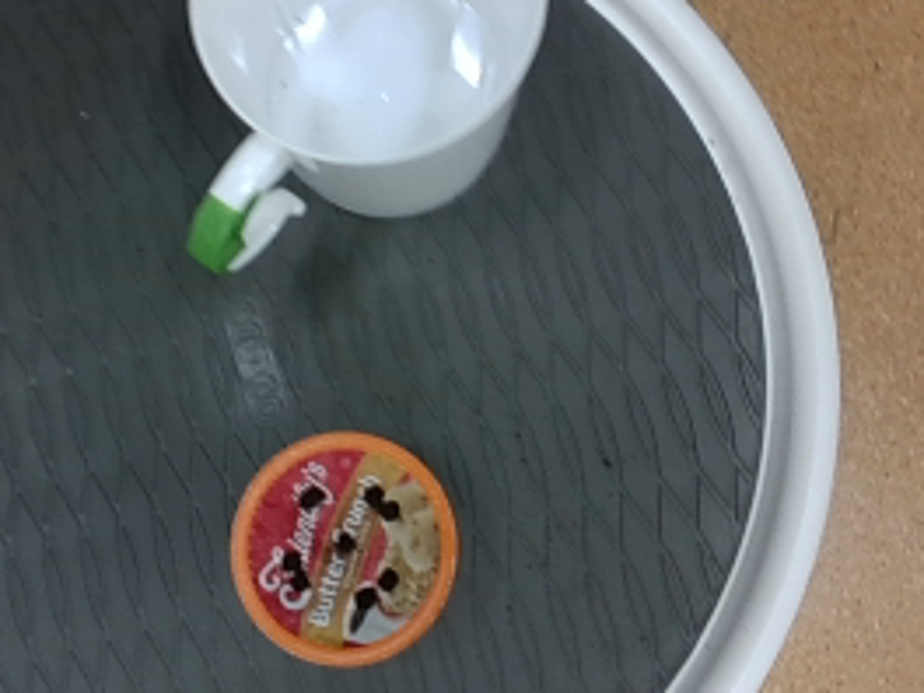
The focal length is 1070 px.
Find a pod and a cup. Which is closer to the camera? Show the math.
Pod: at (341, 558), depth ≈ 24.1 cm
Cup: at (365, 43), depth ≈ 29.1 cm
Comparison: 24.1 < 29.1
Closer to the camera: pod
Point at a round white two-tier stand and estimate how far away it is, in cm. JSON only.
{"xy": [803, 365], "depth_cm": 27.3}
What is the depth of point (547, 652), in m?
0.274
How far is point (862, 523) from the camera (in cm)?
44.2
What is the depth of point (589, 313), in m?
0.288
